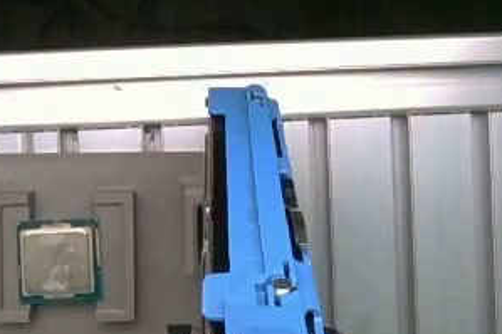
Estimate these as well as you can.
Does a 20 millimeters opening suffice to grasp the processor across its width?
(A) Yes (B) No
Answer:
(B)
Looking at this photo, what's the depth of the processor?
(A) 87 millimeters (B) 299 millimeters (C) 162 millimeters
Answer:
(B)
Using depth, how far is the grey parts tray at column 153, row 225 from the processor at column 61, row 262?
(A) 31 millimeters (B) 45 millimeters (C) 66 millimeters
Answer:
(B)
